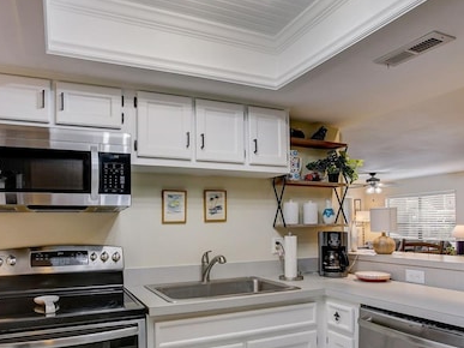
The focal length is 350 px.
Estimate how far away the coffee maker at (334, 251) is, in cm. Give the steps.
Opposite edges: (334, 230), (334, 277)
Actual size ~ 34.3 cm
Apparent size = 277 - 230 = 47 px
Distance from the camera = focal length * actual size / apparent size = 350 * 34.3 / 47 = 255.4 cm
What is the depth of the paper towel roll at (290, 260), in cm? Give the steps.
Opposite edges: (289, 234), (290, 280)
Actual size ~ 32.7 cm
Apparent size = sqrt((290 - 289)**2 + (280 - 234)**2) = 46 px
Distance from the camera = focal length * actual size / apparent size = 350 * 32.7 / 46 = 248.8 cm
